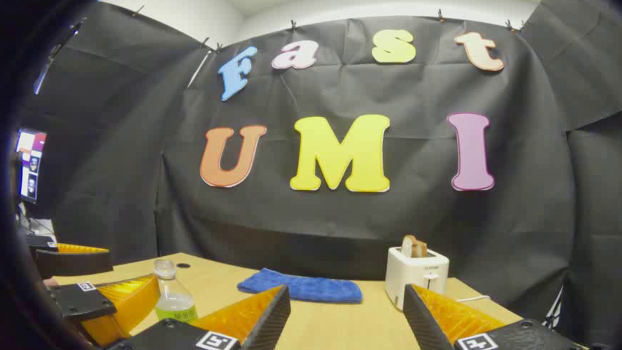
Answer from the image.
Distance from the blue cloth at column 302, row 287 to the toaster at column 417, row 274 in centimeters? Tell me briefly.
Approximately 33.8 cm.

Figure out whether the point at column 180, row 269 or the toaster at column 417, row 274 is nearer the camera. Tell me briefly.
Looks like the toaster at column 417, row 274.

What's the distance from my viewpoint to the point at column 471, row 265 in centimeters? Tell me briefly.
The depth is 58.6 cm.

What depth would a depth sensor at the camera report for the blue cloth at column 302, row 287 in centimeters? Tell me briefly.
Somewhere near 60.2 cm.

